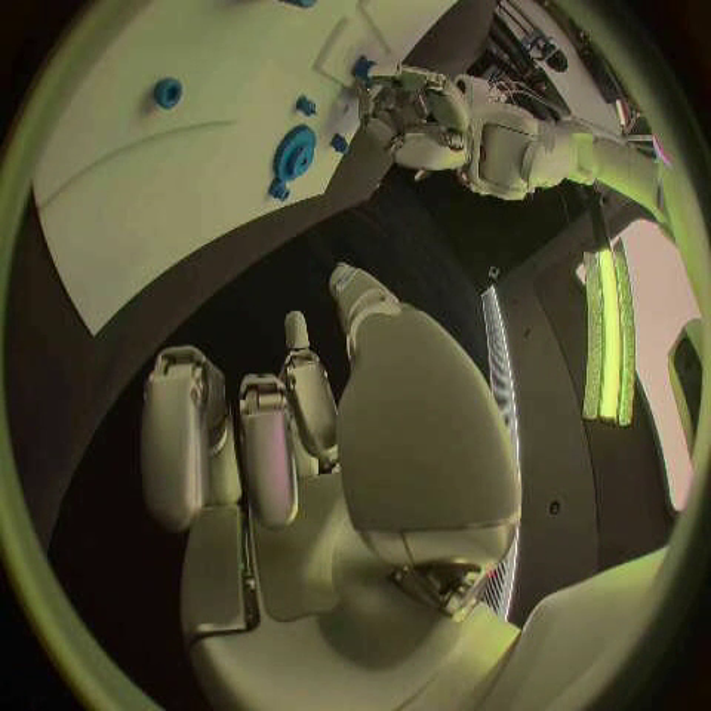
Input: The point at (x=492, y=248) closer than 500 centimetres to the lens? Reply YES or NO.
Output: YES
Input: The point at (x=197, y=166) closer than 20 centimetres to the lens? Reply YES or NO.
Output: YES
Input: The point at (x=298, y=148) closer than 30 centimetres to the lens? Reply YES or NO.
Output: YES
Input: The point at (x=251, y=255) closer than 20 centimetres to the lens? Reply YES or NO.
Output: NO
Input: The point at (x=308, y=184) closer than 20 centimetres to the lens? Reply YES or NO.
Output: NO
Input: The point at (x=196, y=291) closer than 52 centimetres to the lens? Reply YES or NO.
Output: YES
